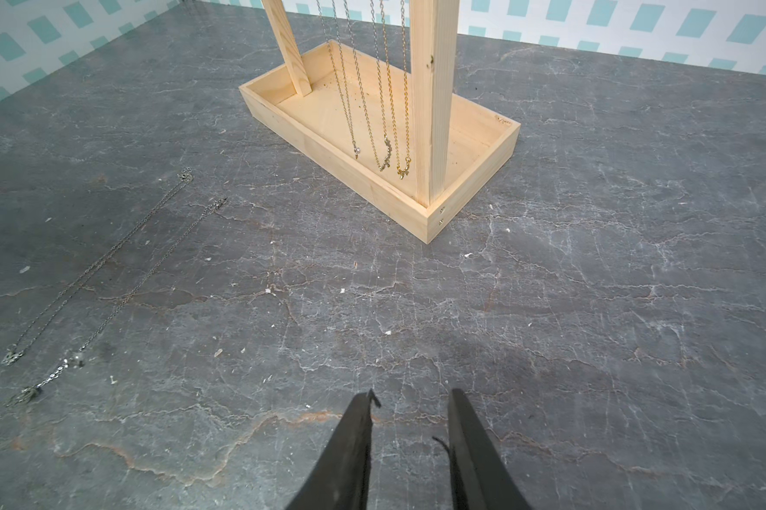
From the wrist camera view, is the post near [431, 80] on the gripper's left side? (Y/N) N.
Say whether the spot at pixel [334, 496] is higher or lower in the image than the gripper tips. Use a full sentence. In the image, the spot at pixel [334, 496] appears lower than the gripper tips.
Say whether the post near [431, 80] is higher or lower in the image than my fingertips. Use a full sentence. The post near [431, 80] is higher in the image.
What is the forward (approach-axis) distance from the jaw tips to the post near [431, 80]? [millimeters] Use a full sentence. The forward offset of the post near [431, 80] from the gripper's fingertips along the gripper's pointing direction is 136 mm.
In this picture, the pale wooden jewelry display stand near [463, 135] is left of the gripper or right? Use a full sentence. Compared with the jaws, the pale wooden jewelry display stand near [463, 135] is off to the right.
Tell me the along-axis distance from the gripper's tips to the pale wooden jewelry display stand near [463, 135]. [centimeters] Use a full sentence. Along the gripper's pointing direction, the pale wooden jewelry display stand near [463, 135] lies ahead of the fingertips by 30.8 cm.
